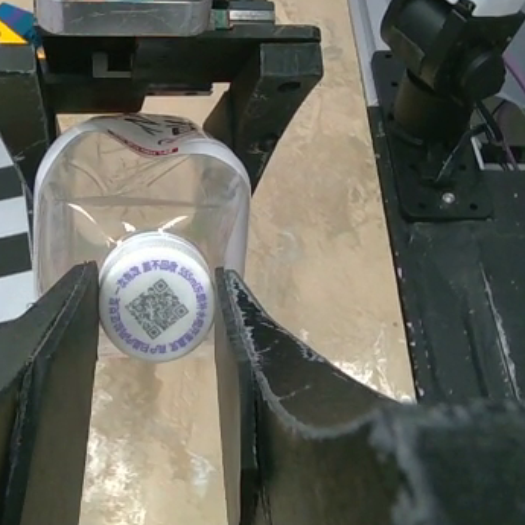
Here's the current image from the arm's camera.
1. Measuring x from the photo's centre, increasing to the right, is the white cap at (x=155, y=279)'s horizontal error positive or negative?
Negative.
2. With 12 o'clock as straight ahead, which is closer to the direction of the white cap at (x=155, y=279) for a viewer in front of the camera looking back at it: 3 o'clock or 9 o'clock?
3 o'clock.
